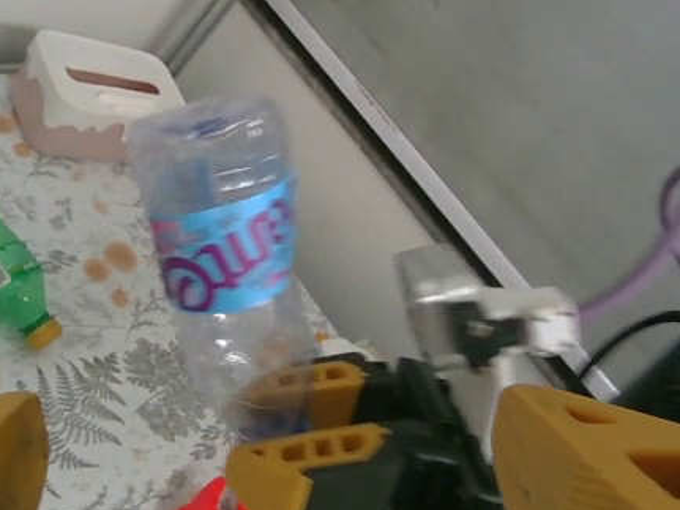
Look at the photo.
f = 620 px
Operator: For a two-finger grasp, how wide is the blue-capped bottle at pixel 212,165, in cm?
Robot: 4.6 cm
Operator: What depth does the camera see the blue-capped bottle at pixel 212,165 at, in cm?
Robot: 20.2 cm
